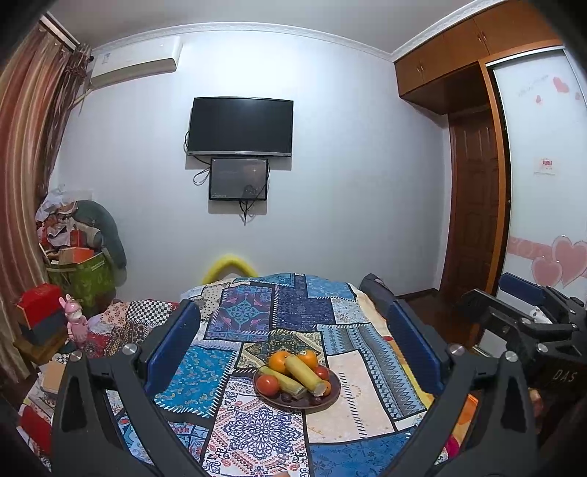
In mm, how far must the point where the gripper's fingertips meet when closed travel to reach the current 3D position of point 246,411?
386

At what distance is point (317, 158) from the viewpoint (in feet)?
5.35

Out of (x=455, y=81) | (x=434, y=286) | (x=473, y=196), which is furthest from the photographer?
(x=434, y=286)

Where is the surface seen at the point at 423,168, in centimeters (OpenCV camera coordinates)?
(126.8, -66.6, 189.5)

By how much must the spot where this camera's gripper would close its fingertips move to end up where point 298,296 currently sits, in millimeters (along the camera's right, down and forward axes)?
(14, 191, 706)

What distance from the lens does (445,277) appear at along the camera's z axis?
6.618 feet

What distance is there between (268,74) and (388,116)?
3.634ft

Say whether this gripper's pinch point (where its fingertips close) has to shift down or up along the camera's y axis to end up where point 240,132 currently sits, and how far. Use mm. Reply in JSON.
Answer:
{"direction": "up", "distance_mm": 747}

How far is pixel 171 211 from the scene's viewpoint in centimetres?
143.7

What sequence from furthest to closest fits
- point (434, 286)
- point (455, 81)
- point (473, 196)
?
point (434, 286)
point (473, 196)
point (455, 81)

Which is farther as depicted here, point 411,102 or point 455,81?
point 411,102

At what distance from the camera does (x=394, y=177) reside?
1.82 meters

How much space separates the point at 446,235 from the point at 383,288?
3.350 ft

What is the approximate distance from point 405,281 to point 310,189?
136.1cm

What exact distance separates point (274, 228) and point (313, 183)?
17.28 inches

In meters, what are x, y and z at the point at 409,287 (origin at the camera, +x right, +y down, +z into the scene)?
(1.209, 0.529, 2.103)

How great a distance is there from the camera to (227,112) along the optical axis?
135.5cm

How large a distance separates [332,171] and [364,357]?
4.685ft

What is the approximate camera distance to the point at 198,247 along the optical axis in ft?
5.01

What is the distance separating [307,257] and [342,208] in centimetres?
47.0

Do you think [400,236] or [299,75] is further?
[400,236]

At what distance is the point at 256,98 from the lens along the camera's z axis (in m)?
1.39

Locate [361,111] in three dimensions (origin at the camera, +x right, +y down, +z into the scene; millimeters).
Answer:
(575, -1062, 1652)

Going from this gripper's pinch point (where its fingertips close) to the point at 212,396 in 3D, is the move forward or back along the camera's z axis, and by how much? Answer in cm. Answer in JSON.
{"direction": "forward", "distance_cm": 23.4}

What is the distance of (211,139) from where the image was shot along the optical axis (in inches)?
53.62

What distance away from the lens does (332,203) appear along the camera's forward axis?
1719mm

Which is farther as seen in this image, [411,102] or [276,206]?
[411,102]
